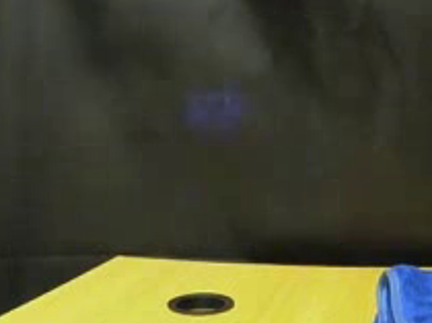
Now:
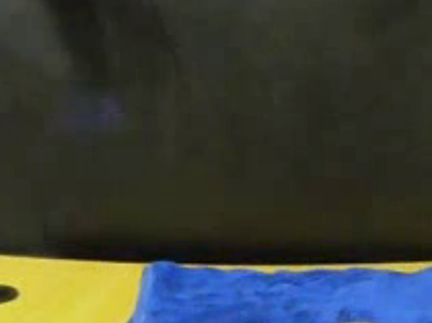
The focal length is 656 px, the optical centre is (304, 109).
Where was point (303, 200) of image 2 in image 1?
out of view
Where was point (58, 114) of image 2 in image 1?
[266, 113]
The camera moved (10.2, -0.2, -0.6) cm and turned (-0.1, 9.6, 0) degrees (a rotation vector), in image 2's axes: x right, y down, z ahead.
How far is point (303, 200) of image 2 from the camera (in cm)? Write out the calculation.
In image 1: out of view, so can't triangulate
Estimated depth ≈ 62.7 cm
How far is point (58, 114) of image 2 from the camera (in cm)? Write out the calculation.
In image 1: (266, 113)
Lens distortion: too large to triangulate
Estimated depth ≈ 62.1 cm
